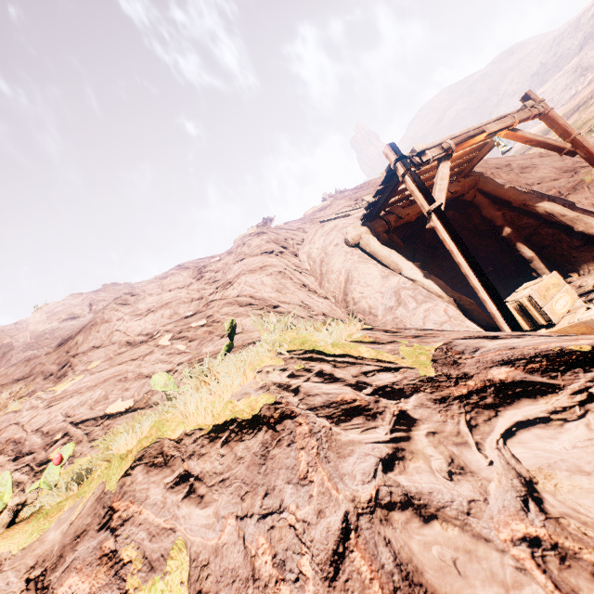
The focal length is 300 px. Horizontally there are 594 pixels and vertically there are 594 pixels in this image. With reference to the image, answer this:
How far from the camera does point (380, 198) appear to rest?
725 centimetres

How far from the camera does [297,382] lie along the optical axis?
5.15ft

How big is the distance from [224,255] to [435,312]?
6.86m

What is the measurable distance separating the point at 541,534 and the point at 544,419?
432 millimetres

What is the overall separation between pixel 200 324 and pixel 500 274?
10.3m

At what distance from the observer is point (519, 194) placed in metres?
8.55

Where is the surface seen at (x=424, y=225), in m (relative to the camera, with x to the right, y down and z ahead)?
(4.68, -2.60, 10.88)

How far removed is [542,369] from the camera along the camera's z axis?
1.22 meters

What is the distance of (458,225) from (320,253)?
6.13 m

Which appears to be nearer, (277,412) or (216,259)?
(277,412)

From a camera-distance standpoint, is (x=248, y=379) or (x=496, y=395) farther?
(x=248, y=379)

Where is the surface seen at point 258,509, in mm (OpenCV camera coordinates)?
(-134, 737, 1032)

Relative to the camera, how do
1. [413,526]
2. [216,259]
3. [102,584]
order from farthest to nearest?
[216,259], [102,584], [413,526]

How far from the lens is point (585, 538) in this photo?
2.30ft

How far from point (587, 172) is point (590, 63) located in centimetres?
9594

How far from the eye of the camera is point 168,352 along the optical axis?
576 centimetres

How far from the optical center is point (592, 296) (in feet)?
21.1

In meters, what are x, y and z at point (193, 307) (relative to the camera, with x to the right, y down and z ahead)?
(-2.80, 0.29, 8.04)

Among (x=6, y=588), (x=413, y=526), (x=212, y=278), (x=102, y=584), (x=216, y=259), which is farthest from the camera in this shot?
(x=216, y=259)

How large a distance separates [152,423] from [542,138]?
9.80 m

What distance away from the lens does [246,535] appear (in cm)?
98

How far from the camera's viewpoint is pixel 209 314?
7.09m

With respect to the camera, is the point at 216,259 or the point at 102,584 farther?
the point at 216,259
